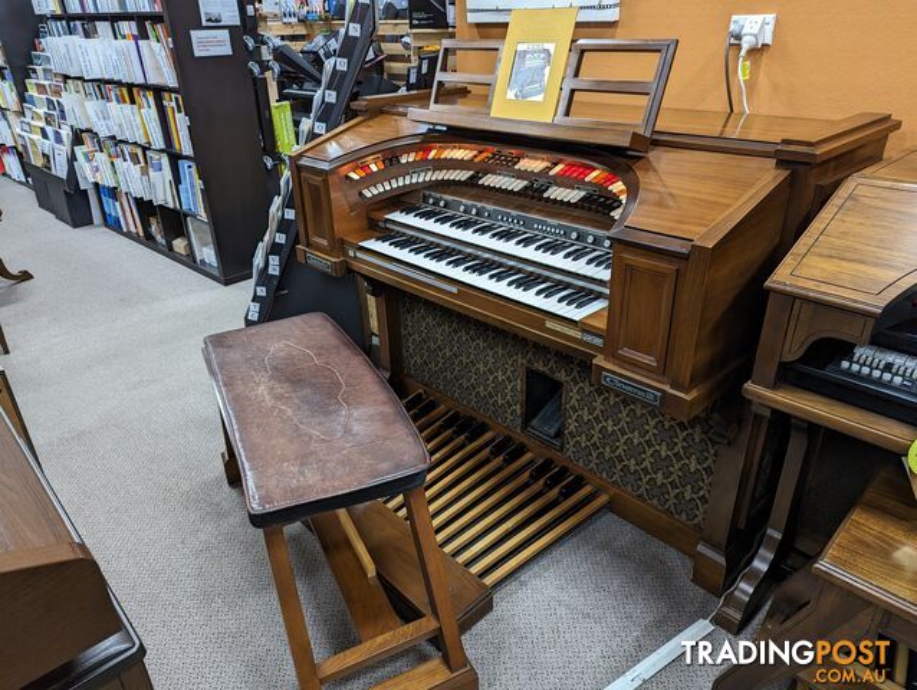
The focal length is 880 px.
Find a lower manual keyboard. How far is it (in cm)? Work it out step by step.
Location: (492, 276)
Edges: (362, 242), (607, 305)
Apparent size = √((607 - 362)² + (305 - 242)²) = 253 px
Real size ≈ 72.8 cm
Depth = focal length · real size / apparent size = 880 · 72.8 / 253 = 253.2 cm
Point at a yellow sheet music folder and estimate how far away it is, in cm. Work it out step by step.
Location: (533, 63)
Edges: (516, 118), (551, 9)
Apparent size = √((551 - 516)² + (118 - 9)²) = 114 px
Real size ≈ 32.8 cm
Depth = focal length · real size / apparent size = 880 · 32.8 / 114 = 253.2 cm
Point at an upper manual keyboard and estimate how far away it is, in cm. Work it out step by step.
Location: (512, 240)
Edges: (388, 214), (610, 263)
Apparent size = √((610 - 388)² + (263 - 214)²) = 227 px
Real size ≈ 67.2 cm
Depth = focal length · real size / apparent size = 880 · 67.2 / 227 = 260.5 cm
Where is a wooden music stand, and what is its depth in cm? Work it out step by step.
Location: (569, 88)
Edges: (408, 111), (664, 91)
Apparent size = √((664 - 408)² + (111 - 91)²) = 257 px
Real size ≈ 69.6 cm
Depth = focal length · real size / apparent size = 880 · 69.6 / 257 = 238.3 cm
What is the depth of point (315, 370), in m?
2.40
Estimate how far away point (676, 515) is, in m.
2.65
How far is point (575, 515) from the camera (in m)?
2.76
